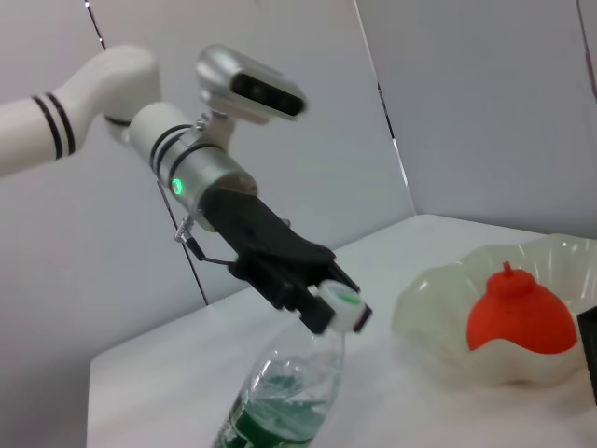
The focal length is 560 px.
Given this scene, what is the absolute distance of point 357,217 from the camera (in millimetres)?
976

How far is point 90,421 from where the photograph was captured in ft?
2.104

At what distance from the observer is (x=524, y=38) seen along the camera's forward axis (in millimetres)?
663

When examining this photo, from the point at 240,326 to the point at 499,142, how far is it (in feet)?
1.407

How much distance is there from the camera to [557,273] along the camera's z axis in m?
0.550

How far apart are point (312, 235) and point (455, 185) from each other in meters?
0.247

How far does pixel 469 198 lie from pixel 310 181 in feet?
0.836

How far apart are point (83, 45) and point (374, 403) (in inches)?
24.58

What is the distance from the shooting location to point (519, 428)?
0.401 metres

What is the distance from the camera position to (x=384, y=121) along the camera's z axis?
3.176 feet

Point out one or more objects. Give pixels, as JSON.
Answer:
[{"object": "bottle", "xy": [281, 402]}]

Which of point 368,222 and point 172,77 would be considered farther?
point 368,222

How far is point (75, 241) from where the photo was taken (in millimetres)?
824

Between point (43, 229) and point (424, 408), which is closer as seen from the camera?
point (424, 408)

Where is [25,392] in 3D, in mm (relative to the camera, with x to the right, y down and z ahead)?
(-402, 241, 822)

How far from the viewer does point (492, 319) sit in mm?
464

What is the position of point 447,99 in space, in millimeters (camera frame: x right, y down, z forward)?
(205, -182, 819)

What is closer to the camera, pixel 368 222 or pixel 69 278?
pixel 69 278
